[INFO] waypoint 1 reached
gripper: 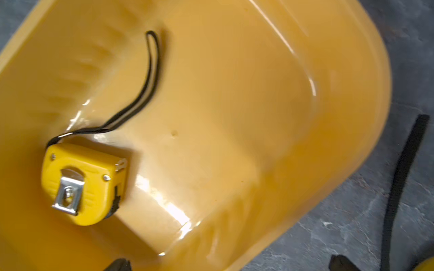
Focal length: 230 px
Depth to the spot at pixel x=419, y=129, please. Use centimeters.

roughly 16.6 centimetres

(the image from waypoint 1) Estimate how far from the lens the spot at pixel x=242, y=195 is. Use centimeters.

roughly 17.9 centimetres

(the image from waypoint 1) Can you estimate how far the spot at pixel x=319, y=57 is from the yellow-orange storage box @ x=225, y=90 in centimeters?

roughly 6.9 centimetres

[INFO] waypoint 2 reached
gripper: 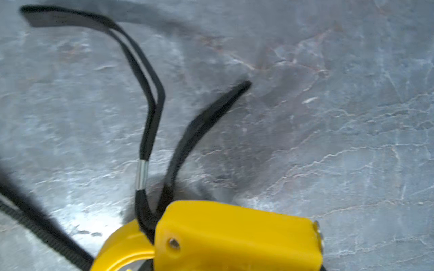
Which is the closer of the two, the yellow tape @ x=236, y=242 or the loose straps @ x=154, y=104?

the yellow tape

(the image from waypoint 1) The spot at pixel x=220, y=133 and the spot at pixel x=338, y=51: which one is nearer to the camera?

the spot at pixel x=338, y=51

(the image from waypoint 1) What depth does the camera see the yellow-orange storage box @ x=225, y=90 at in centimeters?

roughly 17.5 centimetres

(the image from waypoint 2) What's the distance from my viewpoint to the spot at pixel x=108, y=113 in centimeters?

roughly 13.1 centimetres

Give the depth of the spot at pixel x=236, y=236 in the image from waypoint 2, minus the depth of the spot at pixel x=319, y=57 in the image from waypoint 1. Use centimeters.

-7.7 centimetres

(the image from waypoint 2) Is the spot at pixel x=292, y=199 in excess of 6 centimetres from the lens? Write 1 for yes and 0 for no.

1

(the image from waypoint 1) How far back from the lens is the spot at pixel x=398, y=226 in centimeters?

roughly 17.7 centimetres

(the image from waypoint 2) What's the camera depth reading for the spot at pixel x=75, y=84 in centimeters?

roughly 12.9 centimetres

